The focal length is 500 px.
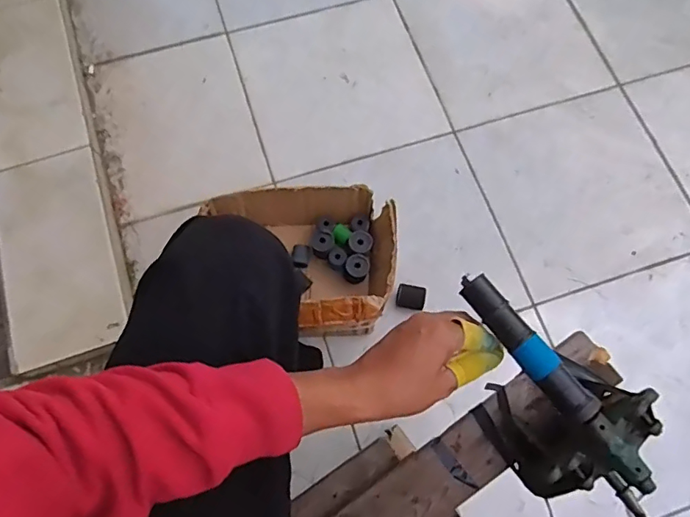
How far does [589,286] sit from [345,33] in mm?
764

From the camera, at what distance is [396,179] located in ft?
3.412

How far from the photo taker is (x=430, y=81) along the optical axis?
1.111 m

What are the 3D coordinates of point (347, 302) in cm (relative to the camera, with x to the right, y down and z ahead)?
(0.4, 7.2, 81.7)

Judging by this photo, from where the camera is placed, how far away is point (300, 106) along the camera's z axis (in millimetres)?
1101

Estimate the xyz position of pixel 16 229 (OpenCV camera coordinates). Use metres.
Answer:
(-0.607, -0.054, 0.914)

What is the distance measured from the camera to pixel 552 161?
104.9cm

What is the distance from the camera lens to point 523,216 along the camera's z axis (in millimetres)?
1011

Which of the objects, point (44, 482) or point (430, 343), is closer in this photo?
point (44, 482)

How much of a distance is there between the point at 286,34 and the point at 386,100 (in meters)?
0.292

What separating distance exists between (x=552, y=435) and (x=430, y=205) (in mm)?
582

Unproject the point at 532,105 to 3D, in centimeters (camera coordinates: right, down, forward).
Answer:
(41.2, -33.7, 110.6)

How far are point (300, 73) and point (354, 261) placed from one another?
0.474m

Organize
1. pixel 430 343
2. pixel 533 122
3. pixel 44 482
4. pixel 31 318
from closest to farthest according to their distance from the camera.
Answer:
1. pixel 44 482
2. pixel 430 343
3. pixel 31 318
4. pixel 533 122

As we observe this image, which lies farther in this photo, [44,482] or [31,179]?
[31,179]

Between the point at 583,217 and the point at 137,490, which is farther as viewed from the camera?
the point at 583,217

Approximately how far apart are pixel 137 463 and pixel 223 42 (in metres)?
1.024

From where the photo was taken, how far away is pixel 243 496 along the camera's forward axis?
0.484m

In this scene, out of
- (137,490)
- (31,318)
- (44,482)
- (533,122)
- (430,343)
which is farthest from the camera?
(533,122)

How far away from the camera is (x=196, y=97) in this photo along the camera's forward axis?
1099 mm

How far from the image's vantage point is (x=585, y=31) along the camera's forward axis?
1191 millimetres

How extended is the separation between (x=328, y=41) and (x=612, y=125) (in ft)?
2.142

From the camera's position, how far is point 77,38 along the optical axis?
3.653 feet
